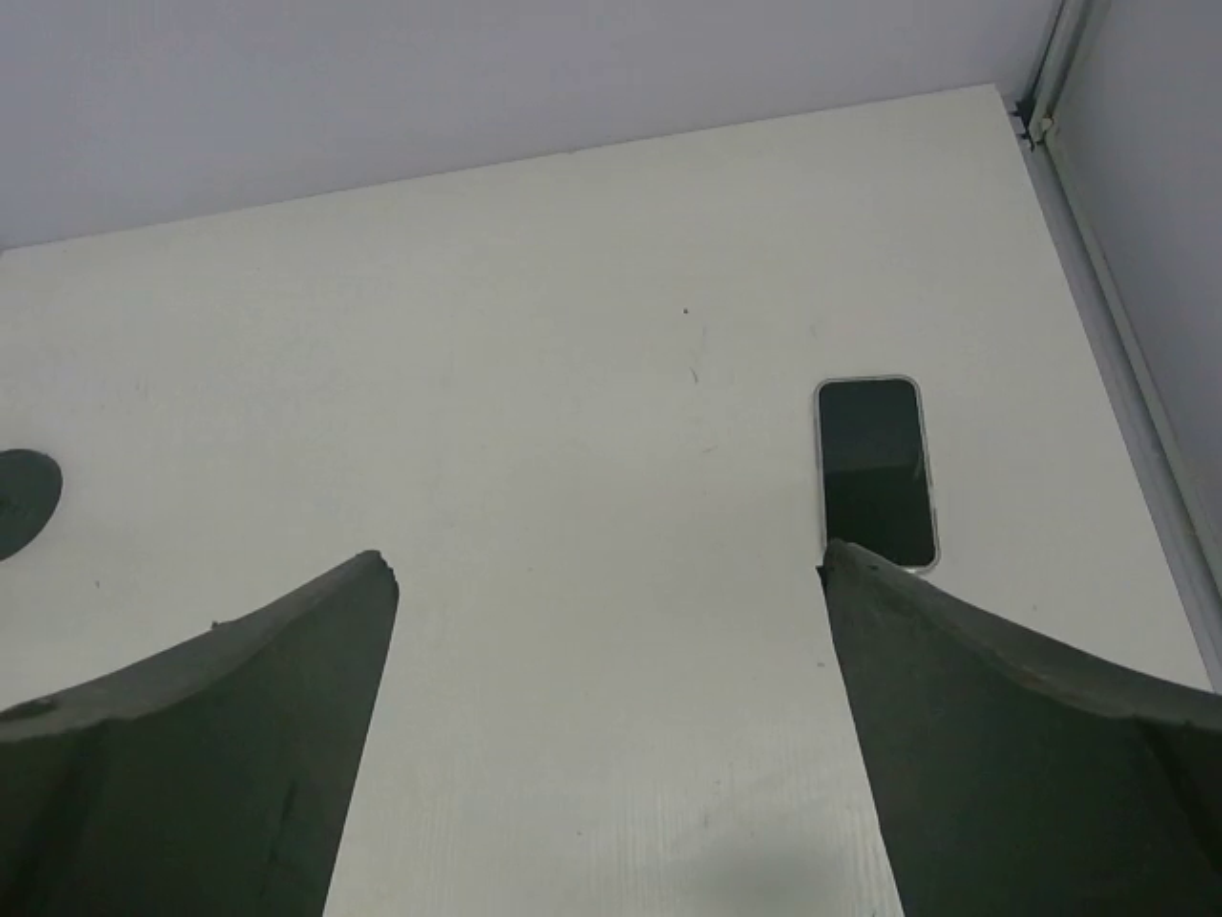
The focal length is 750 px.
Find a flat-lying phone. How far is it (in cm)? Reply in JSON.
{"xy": [875, 469], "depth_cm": 51.8}
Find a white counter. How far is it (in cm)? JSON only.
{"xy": [478, 383], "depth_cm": 62.4}
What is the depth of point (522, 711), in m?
0.498
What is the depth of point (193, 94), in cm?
69.2
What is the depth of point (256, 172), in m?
0.775
